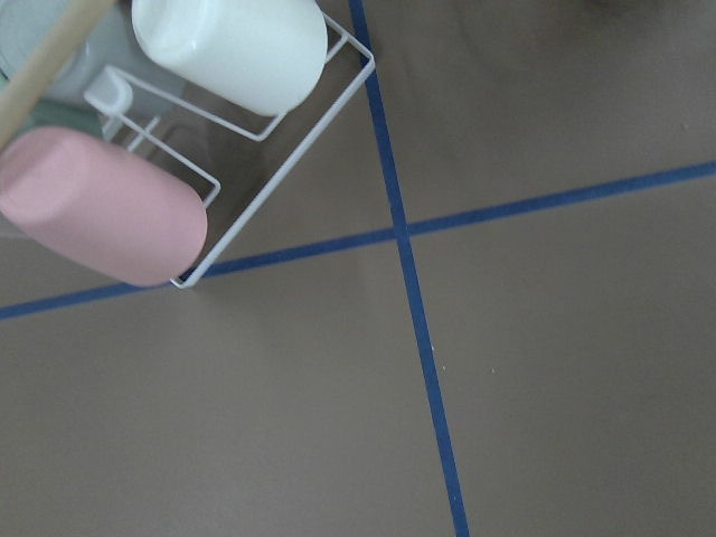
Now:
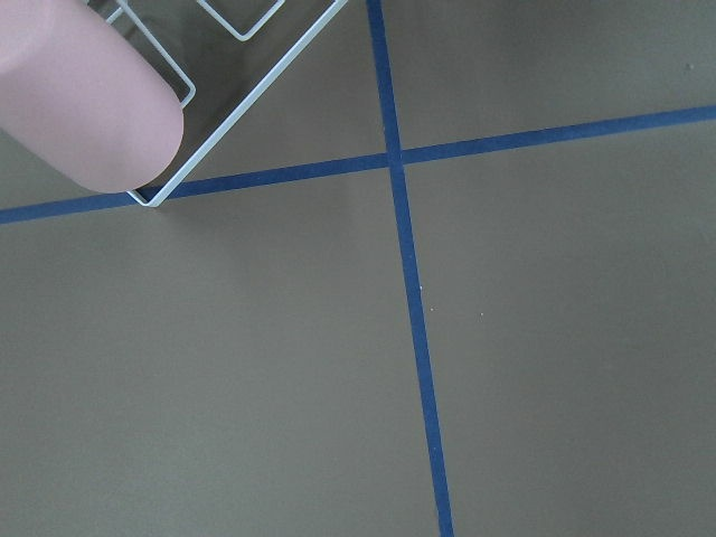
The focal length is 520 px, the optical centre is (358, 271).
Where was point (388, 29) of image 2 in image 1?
[389, 115]
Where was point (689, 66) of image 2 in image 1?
[683, 126]
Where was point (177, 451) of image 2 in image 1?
[218, 505]
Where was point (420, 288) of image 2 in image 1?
[431, 350]
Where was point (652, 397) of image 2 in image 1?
[669, 451]
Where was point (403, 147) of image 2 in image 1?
[408, 220]
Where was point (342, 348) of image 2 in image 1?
[362, 409]
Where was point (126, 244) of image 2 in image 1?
[168, 320]
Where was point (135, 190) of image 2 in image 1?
[171, 277]
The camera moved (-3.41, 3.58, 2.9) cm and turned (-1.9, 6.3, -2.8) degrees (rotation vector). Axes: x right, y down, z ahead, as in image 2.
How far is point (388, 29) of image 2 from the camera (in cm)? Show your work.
Match in image 1: (389, 115)
Lens distortion: small
With the camera's turn undone = (389, 115) rotated by (1.9, -6.3, 2.8) degrees = (340, 97)
Shift in y = 97 - 29 = 68 px
Pixels from centre = 97 - 271 = -174 px
Depth = (focal length * move down - pixels from centre * move ahead) / shift = (520 * 3.58 - (-174) * 2.9) / 68 = (1861.6 - (-504.6)) / 68 = 2366.2 / 68 = 34.8 cm
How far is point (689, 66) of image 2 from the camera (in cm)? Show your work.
Match in image 1: (683, 126)
Lens distortion: small
With the camera's turn undone = (683, 126) rotated by (1.9, -6.3, 2.8) degrees = (617, 130)
Shift in x = 617 - 689 = -72 px
Pixels from centre = 617 - 358 = 259 px
Depth = (focal length * move right - pixels from centre * move ahead) / shift = (520 * (-3.41) - 259 * 2.9) / (-72) = (-1773.2 - 751.1) / (-72) = -2524.3 / (-72) = 35.1 cm
